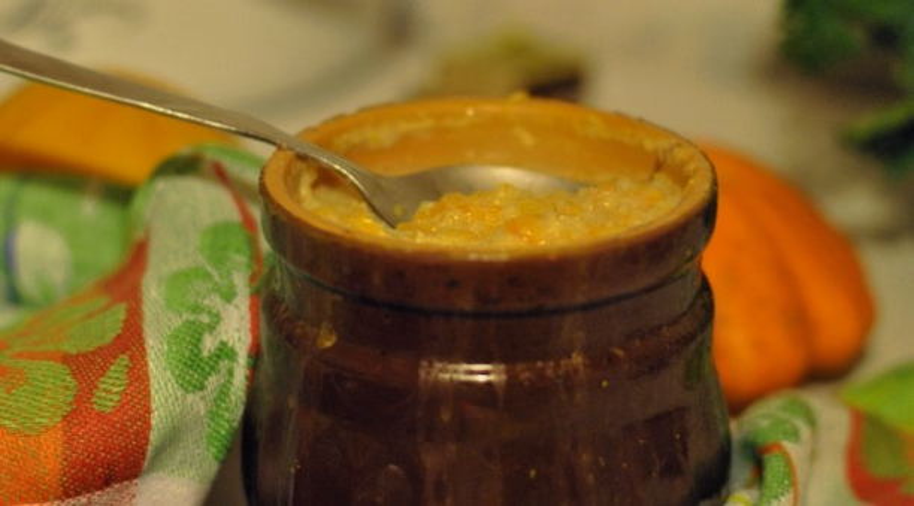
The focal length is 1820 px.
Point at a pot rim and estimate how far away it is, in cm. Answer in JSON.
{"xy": [457, 254], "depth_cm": 35.1}
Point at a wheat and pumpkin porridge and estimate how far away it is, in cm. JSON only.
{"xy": [505, 212], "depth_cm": 38.7}
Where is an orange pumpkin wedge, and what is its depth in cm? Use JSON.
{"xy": [780, 282], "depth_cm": 51.4}
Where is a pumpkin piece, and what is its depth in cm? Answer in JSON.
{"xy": [751, 306], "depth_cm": 50.3}
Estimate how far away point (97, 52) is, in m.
0.612
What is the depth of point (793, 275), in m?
0.526
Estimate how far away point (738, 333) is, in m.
0.496
